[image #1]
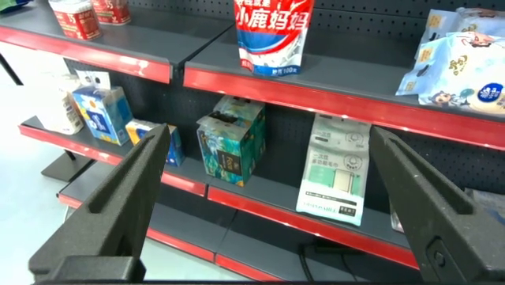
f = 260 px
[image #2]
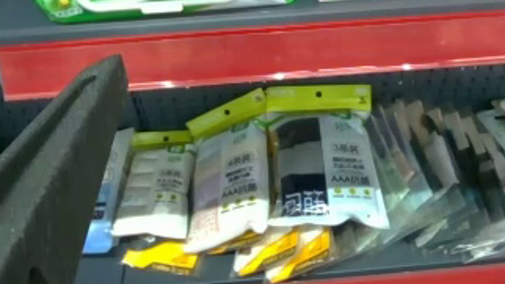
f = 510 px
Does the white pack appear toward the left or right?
left

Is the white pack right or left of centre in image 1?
right

